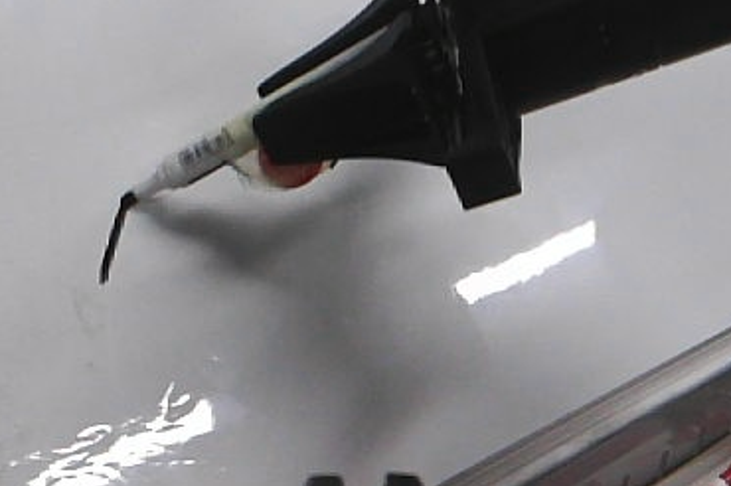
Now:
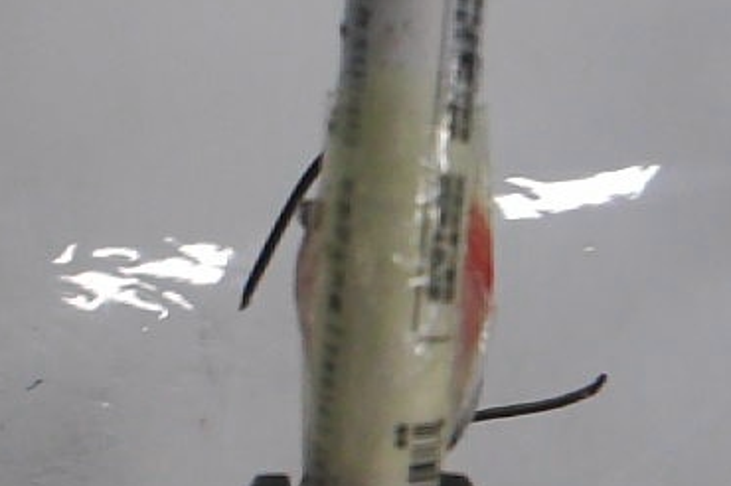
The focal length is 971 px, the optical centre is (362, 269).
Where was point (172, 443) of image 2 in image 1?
[70, 383]
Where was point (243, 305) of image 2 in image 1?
[103, 280]
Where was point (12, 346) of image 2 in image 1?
out of view
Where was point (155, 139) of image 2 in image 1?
[8, 179]
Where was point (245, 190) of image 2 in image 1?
[83, 202]
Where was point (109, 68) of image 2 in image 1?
out of view
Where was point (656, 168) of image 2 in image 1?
hidden
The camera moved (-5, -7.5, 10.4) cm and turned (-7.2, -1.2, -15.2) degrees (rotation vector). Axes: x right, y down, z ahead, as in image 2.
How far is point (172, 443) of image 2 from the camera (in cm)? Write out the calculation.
In image 1: (70, 383)
Lens distortion: small
With the camera's turn undone = (70, 383) rotated by (7.2, 1.2, 15.2) degrees = (89, 184)
Parallax in y = 184 - 443 = -259 px
Pixels from centre = 184 - 269 = -85 px
Depth = (focal length * move down - pixels from centre * move ahead) / parallax = (971 * (-7.5) - (-85) * 10.4) / (-259) = (-7282.5 - (-884)) / (-259) = -6398.5 / (-259) = 24.7 cm
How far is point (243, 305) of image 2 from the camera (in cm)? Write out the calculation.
In image 1: (103, 280)
Lens distortion: small
With the camera's turn undone = (103, 280) rotated by (7.2, 1.2, 15.2) degrees = (144, 93)
Parallax in y = 93 - 305 = -212 px
Pixels from centre = 93 - 269 = -176 px
Depth = (focal length * move down - pixels from centre * move ahead) / parallax = (971 * (-7.5) - (-176) * 10.4) / (-212) = (-7282.5 - (-1830.4)) / (-212) = -5452.1 / (-212) = 25.7 cm
